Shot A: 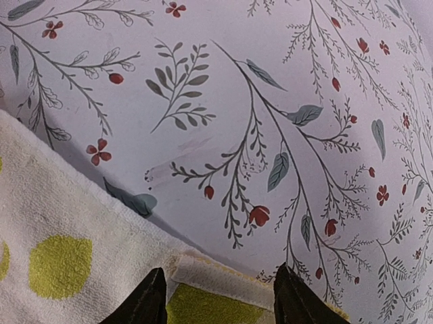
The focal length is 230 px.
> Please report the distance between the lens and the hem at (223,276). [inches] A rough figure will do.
The depth is 4 inches.
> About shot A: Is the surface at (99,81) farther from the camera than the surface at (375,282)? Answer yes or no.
no
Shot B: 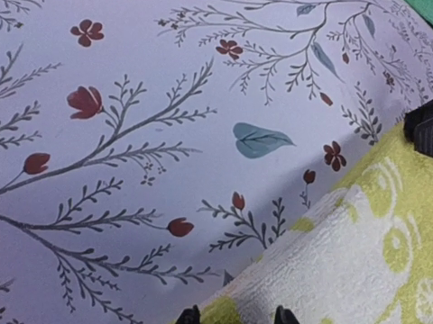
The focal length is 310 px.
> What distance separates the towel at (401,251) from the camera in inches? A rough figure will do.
Roughly 5 inches from the viewpoint.
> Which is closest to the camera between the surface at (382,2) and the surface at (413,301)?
The surface at (413,301) is the nearer one.
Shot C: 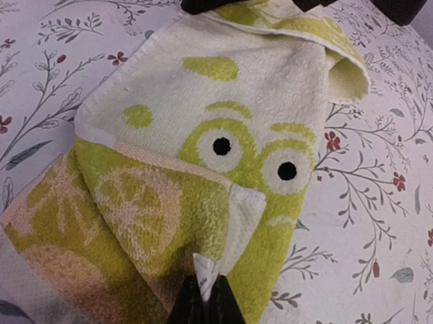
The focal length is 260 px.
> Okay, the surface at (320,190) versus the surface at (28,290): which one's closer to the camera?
The surface at (28,290), I think.
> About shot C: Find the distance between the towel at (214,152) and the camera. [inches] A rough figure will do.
I'd estimate 5 inches.
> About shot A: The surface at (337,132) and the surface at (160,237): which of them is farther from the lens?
My answer is the surface at (337,132).
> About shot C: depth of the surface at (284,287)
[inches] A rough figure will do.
Estimated at 5 inches.
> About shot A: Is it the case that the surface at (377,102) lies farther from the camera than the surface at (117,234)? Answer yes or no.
yes
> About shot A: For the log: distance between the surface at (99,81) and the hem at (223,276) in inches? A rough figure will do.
That's roughly 5 inches.
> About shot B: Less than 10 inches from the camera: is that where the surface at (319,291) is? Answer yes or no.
yes
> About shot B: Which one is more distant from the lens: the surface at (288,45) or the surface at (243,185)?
The farther one is the surface at (288,45).
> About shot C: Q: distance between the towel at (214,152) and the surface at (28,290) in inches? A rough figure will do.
roughly 4 inches
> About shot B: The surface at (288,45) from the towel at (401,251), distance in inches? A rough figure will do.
About 5 inches, straight-line.
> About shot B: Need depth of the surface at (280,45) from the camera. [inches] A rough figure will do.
That's 7 inches.
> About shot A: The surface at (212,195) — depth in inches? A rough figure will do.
I'd say 4 inches.
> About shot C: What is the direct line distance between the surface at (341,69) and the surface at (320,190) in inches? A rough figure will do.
Around 4 inches, point to point.
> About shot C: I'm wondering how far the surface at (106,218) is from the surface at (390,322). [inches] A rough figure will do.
About 7 inches.
